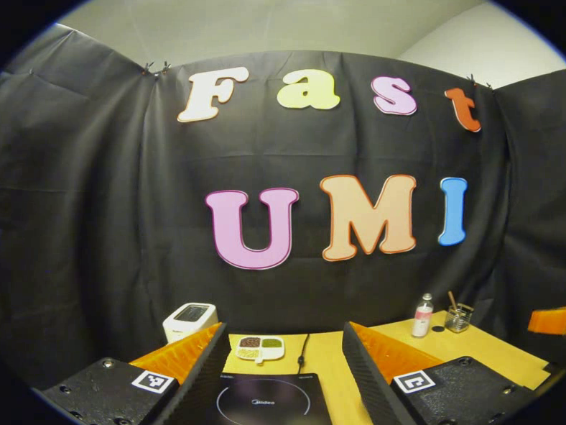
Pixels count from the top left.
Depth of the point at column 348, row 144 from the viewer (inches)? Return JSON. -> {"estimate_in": 28.3}
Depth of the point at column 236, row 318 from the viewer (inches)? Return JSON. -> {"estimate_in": 28.0}
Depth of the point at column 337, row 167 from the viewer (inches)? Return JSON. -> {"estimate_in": 28.2}
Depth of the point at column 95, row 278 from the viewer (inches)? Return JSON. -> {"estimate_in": 20.8}
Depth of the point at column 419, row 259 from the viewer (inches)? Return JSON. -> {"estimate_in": 28.3}
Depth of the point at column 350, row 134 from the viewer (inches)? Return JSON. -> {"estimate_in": 28.3}
